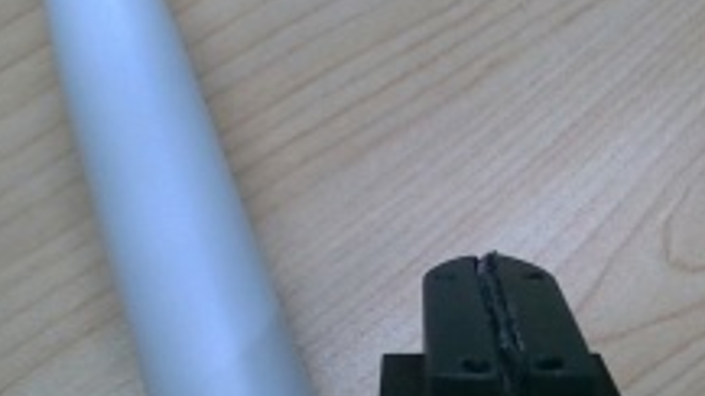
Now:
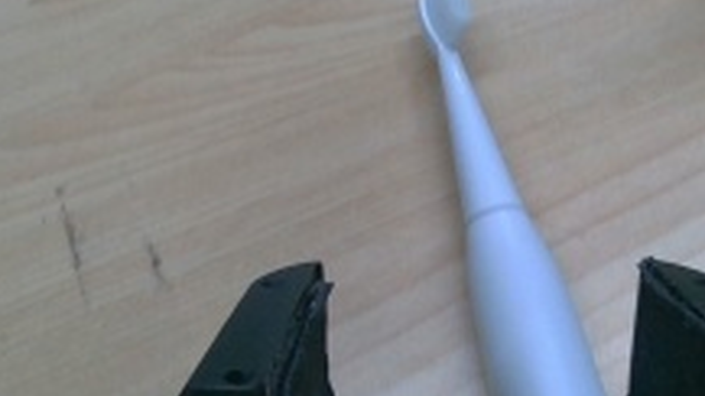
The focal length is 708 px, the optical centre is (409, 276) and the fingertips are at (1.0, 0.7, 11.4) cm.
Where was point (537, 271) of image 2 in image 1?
out of view
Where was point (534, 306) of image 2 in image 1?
[108, 6]
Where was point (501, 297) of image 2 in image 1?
[73, 2]
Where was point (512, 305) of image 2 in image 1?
[84, 8]
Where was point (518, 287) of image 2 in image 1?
out of view
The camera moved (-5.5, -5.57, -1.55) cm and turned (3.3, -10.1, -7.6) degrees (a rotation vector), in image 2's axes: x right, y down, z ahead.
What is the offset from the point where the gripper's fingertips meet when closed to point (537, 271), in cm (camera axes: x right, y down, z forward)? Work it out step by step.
In image 1: out of view, so can't triangulate
Estimated depth ≈ 17.1 cm
Right of the camera = (x - centre x) · depth / focal length = (537 - 409) · 17.1 / 708 = 3.1 cm
Down from the camera = (y - centre y) · depth / focal length = (271 - 276) · 17.1 / 708 = -0.1 cm
Offset = (right, down, depth) - fingertips = (3.1, -0.1, 17.1) - (1.0, 0.7, 11.4) = (2.1, -0.8, 5.7) cm
Is that point where the fingertips would close? no
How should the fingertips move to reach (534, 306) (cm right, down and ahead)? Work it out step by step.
In image 1: (108, 6)
Lens distortion: small
Without the rotation = (108, 6) rotated by (-3.3, 10.1, 7.6) degrees = (283, 38)
Shift in y = 38 - 306 = -268 px
Pixels from centre = 38 - 276 = -238 px
Depth = (focal length · move down - pixels from centre · move ahead) / shift = (708 · (-5.57) - (-238) · (-1.55)) / (-268) = (-3943.56 - 368.9) / (-268) = -4312.46 / (-268) = 16.1 cm
Right of the camera = (x - centre x) · depth / focal length = (534 - 409) · 16.1 / 708 = 2.8 cm
Down from the camera = (y - centre y) · depth / focal length = (306 - 276) · 16.1 / 708 = 0.7 cm
Offset = (right, down, depth) - fingertips = (2.8, 0.7, 16.1) - (1.0, 0.7, 11.4) = (1.8, 0.0, 4.7) cm
Is that point where the fingertips would close? no
